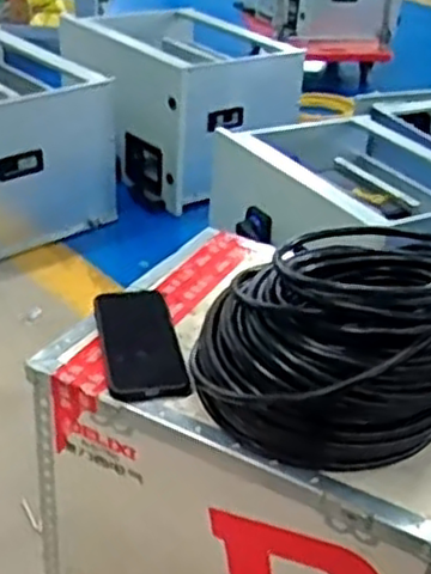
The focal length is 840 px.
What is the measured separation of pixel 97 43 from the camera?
2.132 metres

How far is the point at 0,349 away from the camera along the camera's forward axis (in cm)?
170.1

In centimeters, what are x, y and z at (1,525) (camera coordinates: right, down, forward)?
(-29.9, 33.5, 117.4)

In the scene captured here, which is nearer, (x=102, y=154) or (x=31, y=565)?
(x=31, y=565)

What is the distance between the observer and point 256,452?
75.3cm

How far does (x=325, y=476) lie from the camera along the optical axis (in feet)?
2.398

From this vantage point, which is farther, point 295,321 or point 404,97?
point 404,97

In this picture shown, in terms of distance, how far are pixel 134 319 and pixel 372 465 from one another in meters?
0.284

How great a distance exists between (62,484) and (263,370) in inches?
11.96

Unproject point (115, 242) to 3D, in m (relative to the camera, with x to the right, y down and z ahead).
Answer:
(-0.244, -0.109, 2.066)

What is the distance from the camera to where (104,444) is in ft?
2.733

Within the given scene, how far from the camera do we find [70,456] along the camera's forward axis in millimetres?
870

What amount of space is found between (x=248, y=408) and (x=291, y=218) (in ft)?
3.417

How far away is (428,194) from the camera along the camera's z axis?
79.83 inches

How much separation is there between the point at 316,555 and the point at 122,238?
1.422m

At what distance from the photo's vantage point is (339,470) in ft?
2.419

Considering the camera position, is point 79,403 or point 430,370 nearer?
point 430,370

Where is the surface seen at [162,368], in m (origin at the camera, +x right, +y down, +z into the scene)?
(-0.053, 0.082, 0.837)

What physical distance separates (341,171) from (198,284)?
1004mm

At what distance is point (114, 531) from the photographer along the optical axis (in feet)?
2.930

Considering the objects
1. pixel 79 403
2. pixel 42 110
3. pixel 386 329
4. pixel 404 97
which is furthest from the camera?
pixel 404 97

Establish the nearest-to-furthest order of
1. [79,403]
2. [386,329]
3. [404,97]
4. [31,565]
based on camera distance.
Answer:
[386,329] → [79,403] → [31,565] → [404,97]

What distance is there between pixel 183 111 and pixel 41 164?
367 mm
